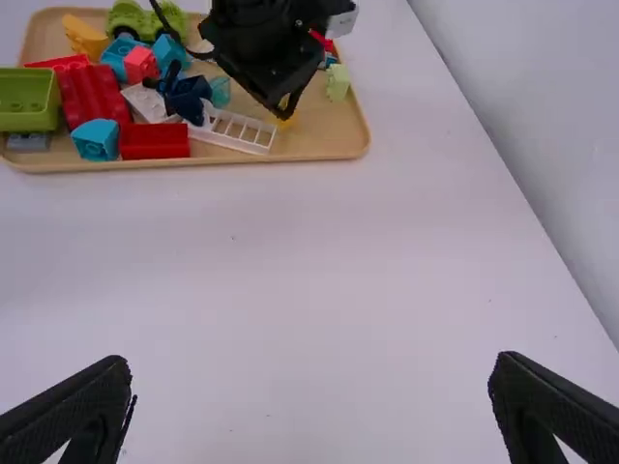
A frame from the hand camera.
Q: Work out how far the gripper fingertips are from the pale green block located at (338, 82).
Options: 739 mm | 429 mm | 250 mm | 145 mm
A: 429 mm
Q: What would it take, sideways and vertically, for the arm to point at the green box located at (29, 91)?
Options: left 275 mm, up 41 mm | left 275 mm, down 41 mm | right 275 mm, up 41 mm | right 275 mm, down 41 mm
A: left 275 mm, up 41 mm
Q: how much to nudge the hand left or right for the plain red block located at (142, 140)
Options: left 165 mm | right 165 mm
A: left 165 mm
